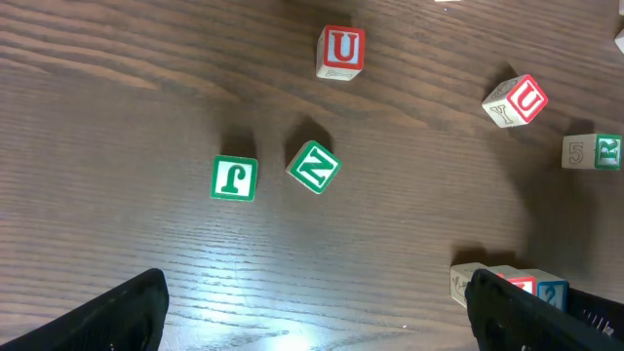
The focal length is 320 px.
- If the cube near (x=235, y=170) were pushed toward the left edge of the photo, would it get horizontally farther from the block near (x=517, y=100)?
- Yes.
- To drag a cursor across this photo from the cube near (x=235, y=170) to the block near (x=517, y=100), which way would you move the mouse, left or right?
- Right.
